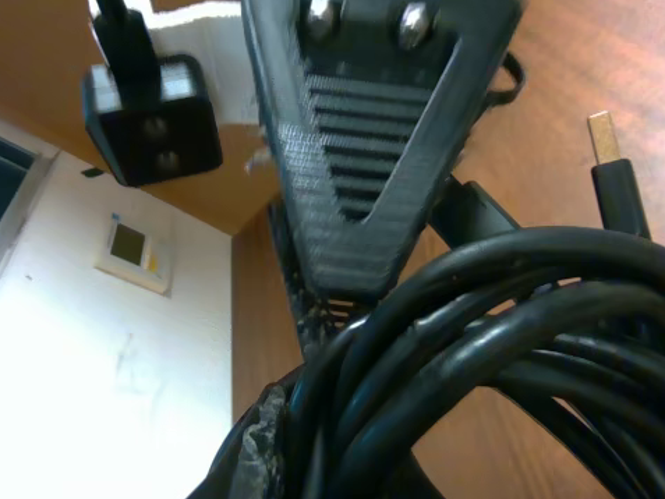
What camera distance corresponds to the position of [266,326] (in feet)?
2.459

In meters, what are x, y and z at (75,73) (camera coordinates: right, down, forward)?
(-0.416, -0.286, 0.727)

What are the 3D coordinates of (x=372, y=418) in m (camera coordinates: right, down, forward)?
(0.006, 0.027, 0.071)

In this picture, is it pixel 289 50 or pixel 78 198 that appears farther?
pixel 78 198

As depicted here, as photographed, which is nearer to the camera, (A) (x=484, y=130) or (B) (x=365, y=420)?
(B) (x=365, y=420)

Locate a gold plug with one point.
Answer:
(609, 149)

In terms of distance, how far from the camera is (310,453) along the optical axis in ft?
0.244

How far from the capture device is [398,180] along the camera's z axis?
9.3 centimetres

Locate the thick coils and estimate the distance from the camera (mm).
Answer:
[554,319], 70 mm

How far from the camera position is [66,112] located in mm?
771

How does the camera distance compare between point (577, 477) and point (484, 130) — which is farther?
point (484, 130)

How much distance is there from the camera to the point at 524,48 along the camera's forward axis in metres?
0.597

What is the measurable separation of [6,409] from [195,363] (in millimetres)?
267

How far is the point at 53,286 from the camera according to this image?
63.4cm

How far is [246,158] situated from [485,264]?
33.58 inches

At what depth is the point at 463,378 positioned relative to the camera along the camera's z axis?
2.70 inches

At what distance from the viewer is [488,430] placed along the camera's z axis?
41.2 cm

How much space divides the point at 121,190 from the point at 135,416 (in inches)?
17.26
